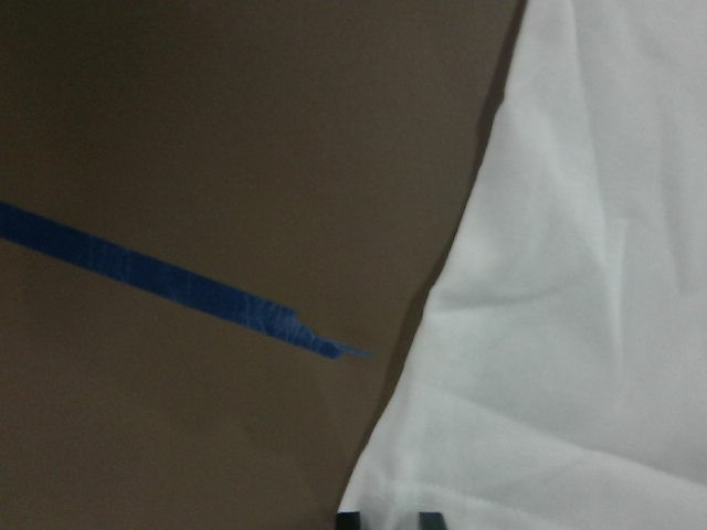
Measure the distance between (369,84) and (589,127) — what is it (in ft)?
0.219

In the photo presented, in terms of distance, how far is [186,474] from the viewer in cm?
15.7

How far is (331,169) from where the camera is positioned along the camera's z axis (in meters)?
0.150

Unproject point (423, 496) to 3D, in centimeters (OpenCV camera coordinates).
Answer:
(2.2, 7.2, 16.1)

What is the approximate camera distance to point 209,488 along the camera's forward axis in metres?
0.158

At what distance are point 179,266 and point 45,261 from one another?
38mm

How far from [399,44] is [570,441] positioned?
132mm

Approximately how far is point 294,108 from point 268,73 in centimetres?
1.2

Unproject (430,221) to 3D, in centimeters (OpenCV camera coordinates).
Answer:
(2.3, -1.4, 15.3)

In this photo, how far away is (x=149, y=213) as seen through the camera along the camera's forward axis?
14.9 centimetres

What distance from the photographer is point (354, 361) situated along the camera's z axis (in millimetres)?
156

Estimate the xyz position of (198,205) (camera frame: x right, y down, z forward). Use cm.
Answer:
(-4.5, -1.8, 14.9)

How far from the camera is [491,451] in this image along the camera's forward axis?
161mm

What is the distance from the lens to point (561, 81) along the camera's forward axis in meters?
0.151

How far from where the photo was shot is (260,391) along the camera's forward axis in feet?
0.511

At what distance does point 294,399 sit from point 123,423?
5.2 centimetres

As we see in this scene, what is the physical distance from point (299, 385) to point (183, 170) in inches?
2.84

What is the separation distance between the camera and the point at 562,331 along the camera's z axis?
158 mm
